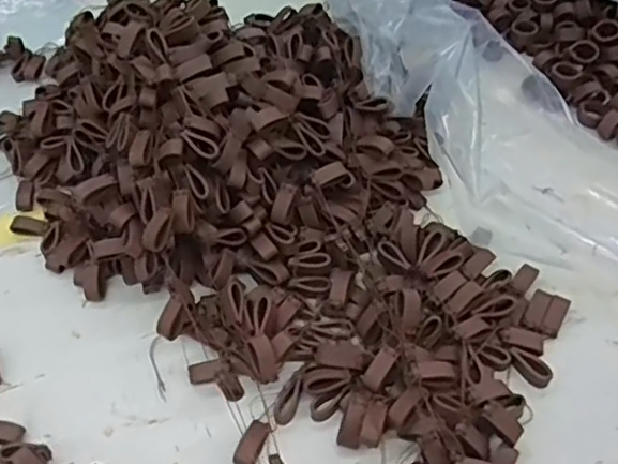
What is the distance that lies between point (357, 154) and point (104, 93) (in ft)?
0.52

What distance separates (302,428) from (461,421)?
0.07 m

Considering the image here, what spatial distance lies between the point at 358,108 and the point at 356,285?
114mm

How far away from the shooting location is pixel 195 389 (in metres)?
0.35

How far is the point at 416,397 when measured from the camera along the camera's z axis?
1.054 ft

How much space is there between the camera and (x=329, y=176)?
39.0 cm

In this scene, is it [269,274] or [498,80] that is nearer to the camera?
[269,274]

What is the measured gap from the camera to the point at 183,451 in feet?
1.08

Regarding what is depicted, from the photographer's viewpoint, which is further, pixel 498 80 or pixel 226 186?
pixel 498 80

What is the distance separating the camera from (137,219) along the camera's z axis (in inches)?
14.37

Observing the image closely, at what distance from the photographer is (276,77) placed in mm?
399

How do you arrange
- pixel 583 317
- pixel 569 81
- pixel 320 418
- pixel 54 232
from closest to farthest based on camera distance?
pixel 320 418 < pixel 583 317 < pixel 54 232 < pixel 569 81

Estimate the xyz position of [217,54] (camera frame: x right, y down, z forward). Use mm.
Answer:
(-55, -108, 413)

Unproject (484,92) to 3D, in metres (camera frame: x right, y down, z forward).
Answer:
(0.117, -0.093, 0.460)

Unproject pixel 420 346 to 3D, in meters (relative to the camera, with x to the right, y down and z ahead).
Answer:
(0.055, 0.057, 0.342)

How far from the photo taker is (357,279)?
37.7 cm

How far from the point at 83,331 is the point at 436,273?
0.20 m

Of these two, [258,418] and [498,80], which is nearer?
[258,418]

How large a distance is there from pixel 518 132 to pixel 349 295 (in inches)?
6.71

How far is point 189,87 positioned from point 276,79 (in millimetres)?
52

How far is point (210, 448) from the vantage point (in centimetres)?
33.1

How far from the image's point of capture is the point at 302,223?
39.0 cm

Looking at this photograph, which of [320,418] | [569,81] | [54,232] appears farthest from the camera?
[569,81]
